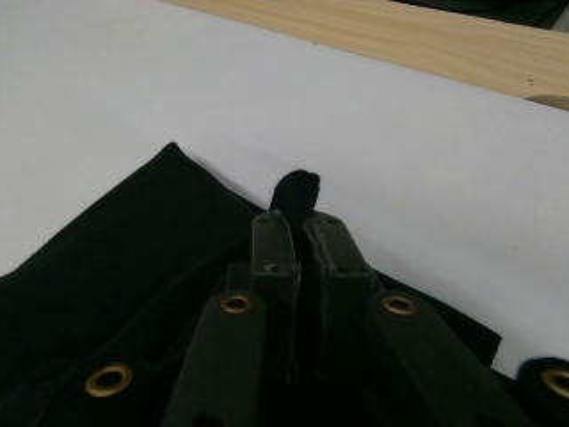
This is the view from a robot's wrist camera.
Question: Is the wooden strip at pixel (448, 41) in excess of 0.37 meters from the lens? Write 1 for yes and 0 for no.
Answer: 0

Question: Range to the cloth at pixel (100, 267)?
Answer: 0.183 meters

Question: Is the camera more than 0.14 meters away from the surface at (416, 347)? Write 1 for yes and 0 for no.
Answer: 0

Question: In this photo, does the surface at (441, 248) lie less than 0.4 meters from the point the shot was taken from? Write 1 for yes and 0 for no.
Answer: 1

